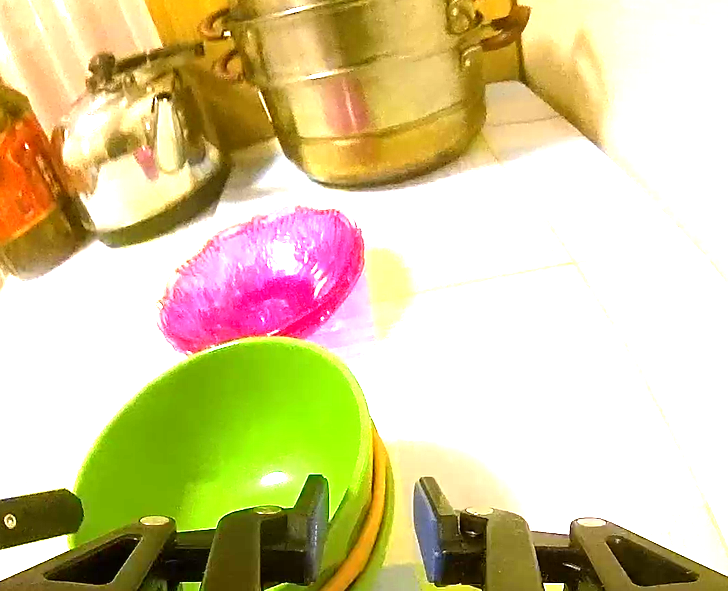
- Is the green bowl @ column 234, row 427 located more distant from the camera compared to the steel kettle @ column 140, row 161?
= Nope.
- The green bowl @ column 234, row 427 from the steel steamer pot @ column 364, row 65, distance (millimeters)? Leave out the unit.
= 386
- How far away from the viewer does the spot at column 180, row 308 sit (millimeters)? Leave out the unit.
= 437
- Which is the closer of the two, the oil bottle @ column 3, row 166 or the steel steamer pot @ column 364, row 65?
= steel steamer pot
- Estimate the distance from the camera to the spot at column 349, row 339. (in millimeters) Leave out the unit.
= 409
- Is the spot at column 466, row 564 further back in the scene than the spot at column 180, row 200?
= Nope.
